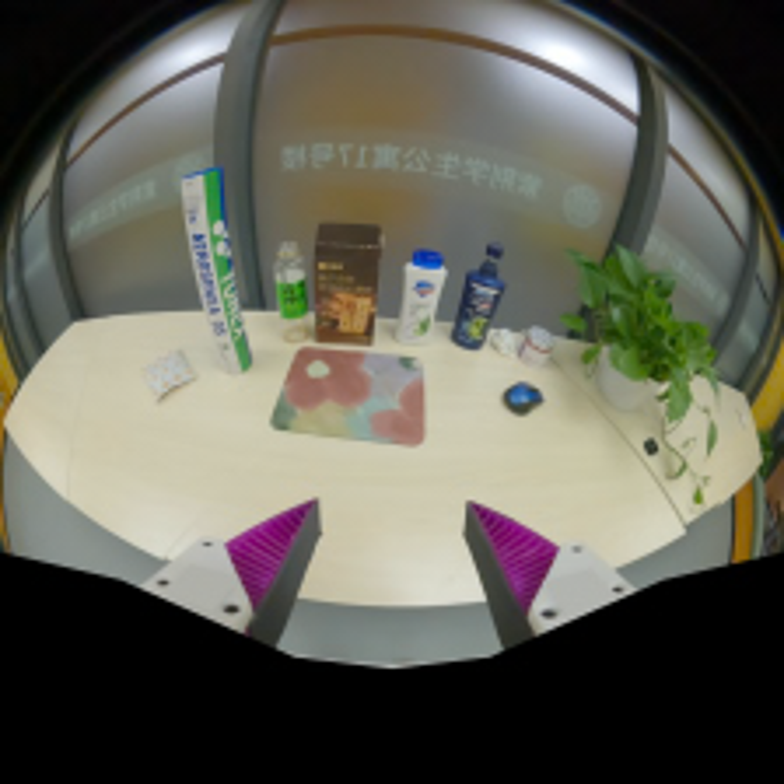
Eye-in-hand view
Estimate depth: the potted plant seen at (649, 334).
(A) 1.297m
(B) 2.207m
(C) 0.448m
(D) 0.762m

C

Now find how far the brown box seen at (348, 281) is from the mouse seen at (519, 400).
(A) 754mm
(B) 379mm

B

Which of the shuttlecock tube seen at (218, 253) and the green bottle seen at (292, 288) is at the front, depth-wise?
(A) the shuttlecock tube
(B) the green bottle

A

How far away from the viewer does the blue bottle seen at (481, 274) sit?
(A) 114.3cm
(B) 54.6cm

B

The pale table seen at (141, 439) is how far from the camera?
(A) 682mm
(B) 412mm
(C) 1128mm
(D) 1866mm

B

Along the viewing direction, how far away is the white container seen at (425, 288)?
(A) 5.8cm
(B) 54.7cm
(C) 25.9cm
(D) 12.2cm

B

